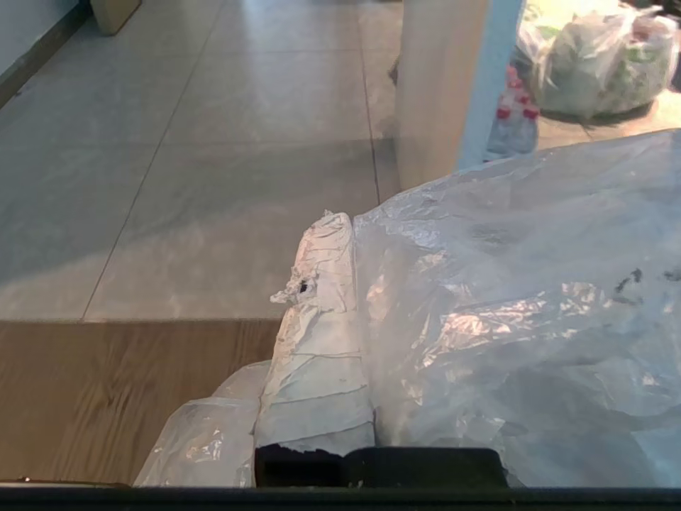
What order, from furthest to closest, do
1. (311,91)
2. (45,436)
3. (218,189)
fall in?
(311,91)
(218,189)
(45,436)

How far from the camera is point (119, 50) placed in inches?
69.37

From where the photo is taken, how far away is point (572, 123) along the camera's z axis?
1384 mm

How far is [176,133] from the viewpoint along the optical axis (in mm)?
1341

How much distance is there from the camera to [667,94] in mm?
1504

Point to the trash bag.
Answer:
[552,299]

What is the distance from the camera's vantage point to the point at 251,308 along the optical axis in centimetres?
90.6

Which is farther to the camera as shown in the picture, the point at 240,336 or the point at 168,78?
the point at 168,78

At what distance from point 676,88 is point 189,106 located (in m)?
1.566

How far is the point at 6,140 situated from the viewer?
4.337 ft

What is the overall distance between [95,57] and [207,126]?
29.78 inches

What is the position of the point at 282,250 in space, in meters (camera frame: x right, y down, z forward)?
(-0.132, -0.011, 1.016)

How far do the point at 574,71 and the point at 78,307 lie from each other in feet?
4.606

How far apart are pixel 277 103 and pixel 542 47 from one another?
82.6 centimetres

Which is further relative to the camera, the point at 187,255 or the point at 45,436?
the point at 187,255

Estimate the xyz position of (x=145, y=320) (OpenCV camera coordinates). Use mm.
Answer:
(-386, 128, 878)

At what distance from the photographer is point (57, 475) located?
0.666m

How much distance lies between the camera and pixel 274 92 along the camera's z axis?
151.5cm
